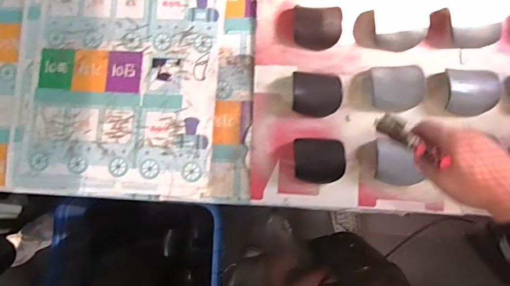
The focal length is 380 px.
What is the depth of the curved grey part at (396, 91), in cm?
70.8
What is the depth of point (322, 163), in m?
0.687
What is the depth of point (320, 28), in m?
0.723
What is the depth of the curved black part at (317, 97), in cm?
71.6
